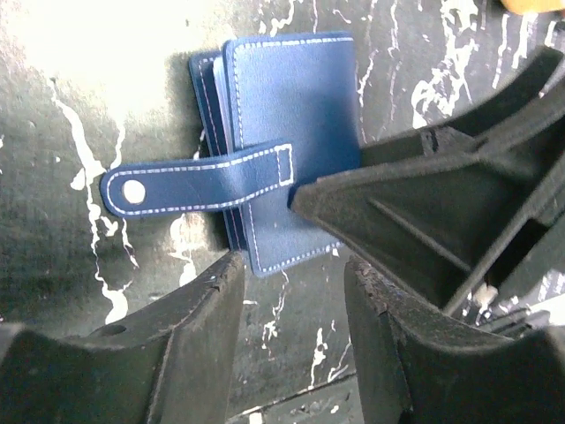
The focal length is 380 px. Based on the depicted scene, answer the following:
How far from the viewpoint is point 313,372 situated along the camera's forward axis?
0.840 feet

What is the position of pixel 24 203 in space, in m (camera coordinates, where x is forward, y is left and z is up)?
(0.141, 0.094, 0.003)

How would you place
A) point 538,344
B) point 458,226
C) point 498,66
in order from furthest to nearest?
point 498,66
point 458,226
point 538,344

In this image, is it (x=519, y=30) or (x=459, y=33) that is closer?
(x=459, y=33)

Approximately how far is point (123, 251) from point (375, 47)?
0.18m

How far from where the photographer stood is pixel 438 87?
268 millimetres

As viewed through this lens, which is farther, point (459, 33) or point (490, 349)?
point (459, 33)

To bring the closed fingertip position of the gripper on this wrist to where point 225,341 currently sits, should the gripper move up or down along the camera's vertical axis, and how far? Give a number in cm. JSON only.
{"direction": "down", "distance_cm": 2.0}

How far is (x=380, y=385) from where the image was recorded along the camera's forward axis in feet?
0.28

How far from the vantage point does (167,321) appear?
3.19 inches

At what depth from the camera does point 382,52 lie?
229mm

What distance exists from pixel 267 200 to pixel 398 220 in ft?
0.19

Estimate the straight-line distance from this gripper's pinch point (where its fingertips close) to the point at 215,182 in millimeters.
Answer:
43

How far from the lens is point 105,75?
0.483 feet

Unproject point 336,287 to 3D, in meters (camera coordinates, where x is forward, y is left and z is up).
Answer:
(0.251, -0.036, -0.050)

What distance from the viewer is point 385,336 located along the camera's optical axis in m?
0.08

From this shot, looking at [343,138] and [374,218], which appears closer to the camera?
[374,218]

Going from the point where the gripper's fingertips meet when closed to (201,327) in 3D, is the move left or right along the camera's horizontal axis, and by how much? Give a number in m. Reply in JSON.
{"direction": "left", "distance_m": 0.023}

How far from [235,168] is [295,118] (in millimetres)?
36

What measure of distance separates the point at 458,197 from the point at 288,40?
0.09m

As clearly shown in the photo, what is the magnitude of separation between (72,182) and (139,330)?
0.317 ft

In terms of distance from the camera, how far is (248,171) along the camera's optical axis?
6.11 inches

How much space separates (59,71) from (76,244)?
0.212ft

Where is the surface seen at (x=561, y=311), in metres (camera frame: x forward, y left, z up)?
(0.574, -0.441, -0.156)

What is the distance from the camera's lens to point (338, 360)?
0.27 meters

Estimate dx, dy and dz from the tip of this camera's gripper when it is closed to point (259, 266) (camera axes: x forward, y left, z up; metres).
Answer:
(0.032, 0.015, -0.007)

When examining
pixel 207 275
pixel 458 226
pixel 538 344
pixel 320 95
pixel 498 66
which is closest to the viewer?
pixel 538 344
